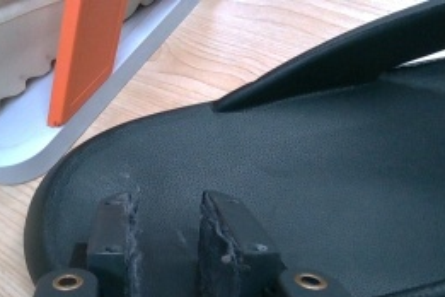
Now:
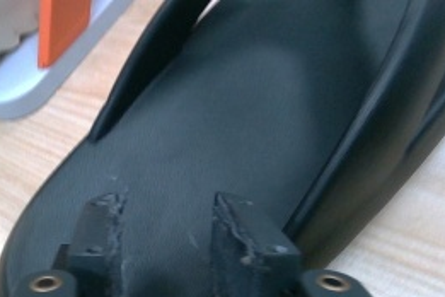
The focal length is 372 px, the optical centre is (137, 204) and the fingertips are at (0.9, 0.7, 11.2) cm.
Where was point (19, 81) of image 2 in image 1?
[22, 138]
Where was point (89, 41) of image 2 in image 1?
[109, 94]
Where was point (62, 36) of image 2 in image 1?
[80, 90]
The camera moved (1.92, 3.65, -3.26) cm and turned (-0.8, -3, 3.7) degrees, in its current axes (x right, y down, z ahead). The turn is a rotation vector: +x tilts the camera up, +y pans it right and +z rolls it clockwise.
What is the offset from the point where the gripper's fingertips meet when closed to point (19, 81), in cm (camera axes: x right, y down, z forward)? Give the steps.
Match in image 1: (22, 138)
Lens distortion: small
Corrected for the turn = (22, 138) rotated by (0.8, 3, -3.7) degrees = (39, 141)
Parallax in y = 141 - 81 = 60 px
Pixels from centre = 141 - 204 = -63 px
Depth = (focal length × move down - pixels from centre × move ahead) / parallax = (372 × 3.65 - (-63) × (-3.26)) / 60 = (1357.8 - 205.38) / 60 = 1152.42 / 60 = 19.2 cm
Right of the camera = (x - centre x) × depth / focal length = (19 - 137) × 19.2 / 372 = -6.1 cm
Down from the camera = (y - centre y) × depth / focal length = (81 - 204) × 19.2 / 372 = -6.3 cm
Offset = (right, down, depth) - fingertips = (-6.1, -6.3, 19.2) - (0.9, 0.7, 11.2) = (-7.0, -7.0, 8.0) cm
Would the fingertips close on that exact spot? no
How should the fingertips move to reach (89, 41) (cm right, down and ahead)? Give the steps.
Match in image 1: (109, 94)
Lens distortion: small
Corrected for the turn = (109, 94) rotated by (0.8, 3, -3.7) degrees = (121, 90)
Parallax in y = 90 - 41 = 49 px
Pixels from centre = 90 - 204 = -114 px
Depth = (focal length × move down - pixels from centre × move ahead) / parallax = (372 × 3.65 - (-114) × (-3.26)) / 49 = (1357.8 - 371.64) / 49 = 986.16 / 49 = 20.1 cm
Right of the camera = (x - centre x) × depth / focal length = (89 - 137) × 20.1 / 372 = -2.6 cm
Down from the camera = (y - centre y) × depth / focal length = (41 - 204) × 20.1 / 372 = -8.8 cm
Offset = (right, down, depth) - fingertips = (-2.6, -8.8, 20.1) - (0.9, 0.7, 11.2) = (-3.5, -9.5, 8.9) cm
Would the fingertips close on that exact spot? no
